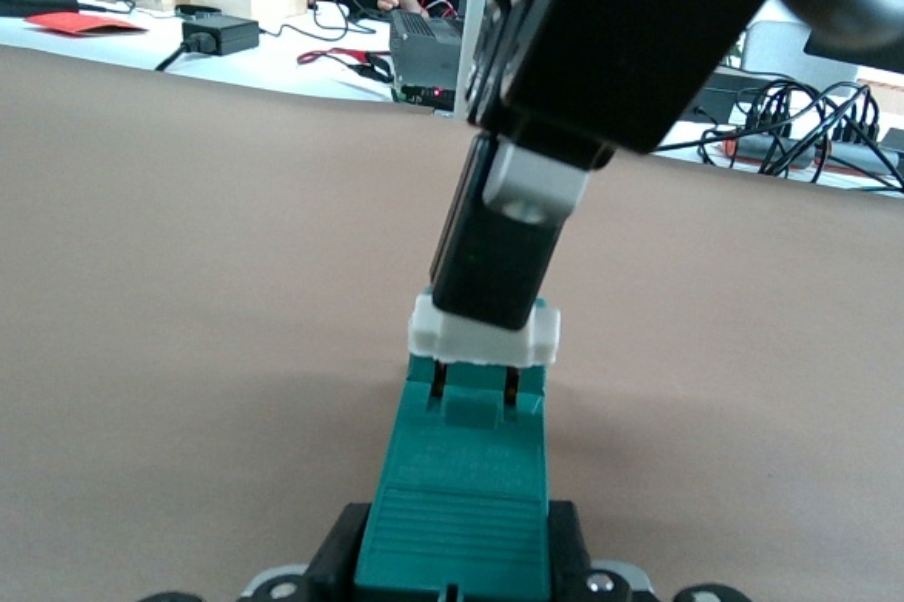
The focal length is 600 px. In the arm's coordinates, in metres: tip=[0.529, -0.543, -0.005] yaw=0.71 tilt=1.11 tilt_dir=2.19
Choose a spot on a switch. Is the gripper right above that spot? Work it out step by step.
Switch: pixel (459, 490)
Going straight down, the gripper lands at: (460, 535)
Error right in the picture ≈ -0.004 m
Error up in the picture ≈ -0.007 m, ignoring height (the point only appears above the landing spot because of the viewpoint)
Picture right, in the arm's axes = (cos(yaw), sin(yaw)) = (cos(0.71), sin(0.71)) = (0.758, 0.652)
Picture up, in the arm's axes = (-sin(yaw), cos(yaw)) = (-0.652, 0.758)
Move = error right × picture right + error up × picture up = -0.004 × (0.758, 0.652) + (-0.007) × (-0.652, 0.758) = (0.002, -0.008) m
Goal = tip + move = (0.529, -0.543) + (0.002, -0.008) = (0.531, -0.551) m
Length of the move = √(0.002² + (-0.008)²) = 0.008 m
Lined up (within 0.02 m)? 0.008 < 0.02, so yes
